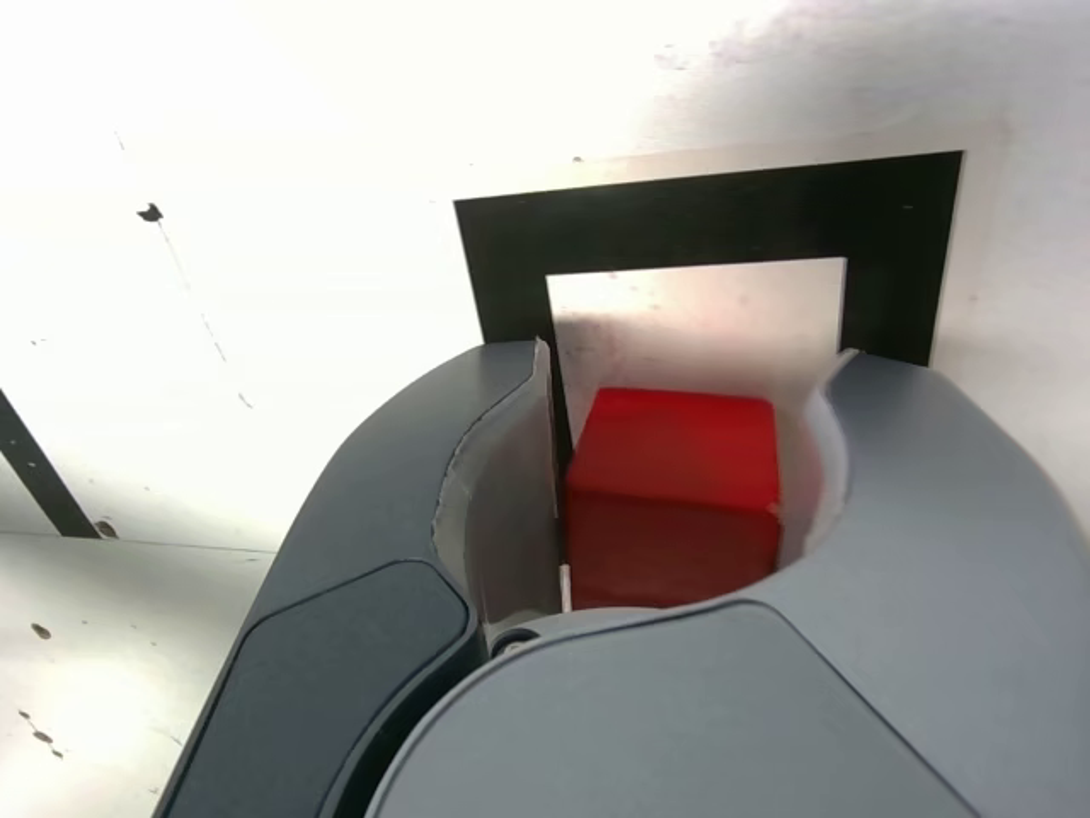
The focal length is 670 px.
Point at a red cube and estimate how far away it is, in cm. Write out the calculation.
Location: (671, 524)
Edge pixels: (567, 498), (779, 498)
Apparent span = 779 − 567 = 212 px
Physical span ≈ 3.9 cm
Depth = focal length × physical span / apparent span = 670 × 3.9 / 212 = 12.3 cm
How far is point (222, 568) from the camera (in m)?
0.24
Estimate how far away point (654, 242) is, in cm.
13.8
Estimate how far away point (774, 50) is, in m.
0.12
